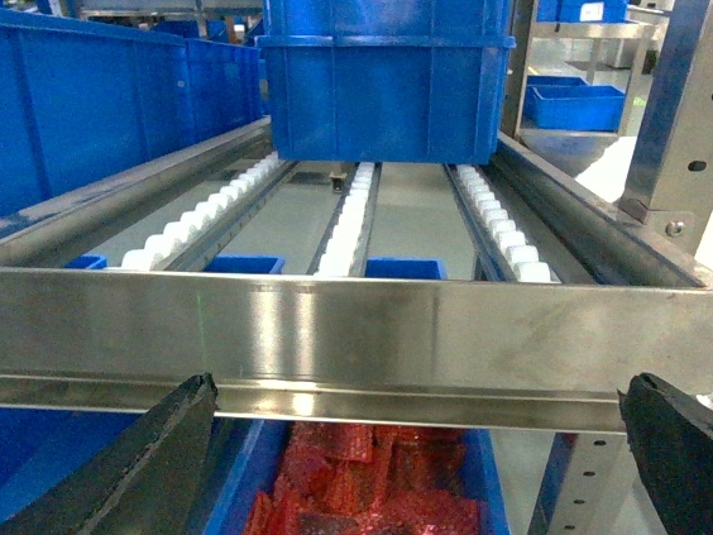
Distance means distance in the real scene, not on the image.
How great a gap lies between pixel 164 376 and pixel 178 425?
0.250 metres

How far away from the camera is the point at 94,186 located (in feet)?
1.578

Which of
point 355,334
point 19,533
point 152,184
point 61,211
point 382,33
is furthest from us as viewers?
point 382,33

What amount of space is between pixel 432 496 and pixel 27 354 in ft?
1.886

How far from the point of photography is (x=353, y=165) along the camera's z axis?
0.760 meters

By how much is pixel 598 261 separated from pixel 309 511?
508 mm

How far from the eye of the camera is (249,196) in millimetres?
605

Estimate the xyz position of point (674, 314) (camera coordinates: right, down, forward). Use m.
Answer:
(0.170, 0.025, 0.266)

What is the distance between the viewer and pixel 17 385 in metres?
0.321

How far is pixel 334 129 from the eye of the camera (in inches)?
28.84

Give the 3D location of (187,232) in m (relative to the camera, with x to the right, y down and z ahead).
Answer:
(-0.146, -0.031, 0.445)

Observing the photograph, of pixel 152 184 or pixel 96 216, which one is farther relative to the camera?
pixel 152 184

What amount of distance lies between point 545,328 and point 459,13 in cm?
52.1

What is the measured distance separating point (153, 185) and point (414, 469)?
1.847 feet

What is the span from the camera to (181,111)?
76.1 cm

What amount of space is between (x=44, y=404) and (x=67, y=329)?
0.178 ft

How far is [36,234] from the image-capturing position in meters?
0.372

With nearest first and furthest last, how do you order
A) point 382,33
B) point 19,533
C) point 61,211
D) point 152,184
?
point 19,533, point 61,211, point 152,184, point 382,33

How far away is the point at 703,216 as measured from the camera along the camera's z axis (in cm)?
37.4

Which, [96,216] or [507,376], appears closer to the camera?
[507,376]

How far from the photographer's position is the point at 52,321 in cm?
30.3

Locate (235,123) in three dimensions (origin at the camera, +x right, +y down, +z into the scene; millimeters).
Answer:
(-229, -275, 979)

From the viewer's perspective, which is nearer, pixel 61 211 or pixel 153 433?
pixel 153 433
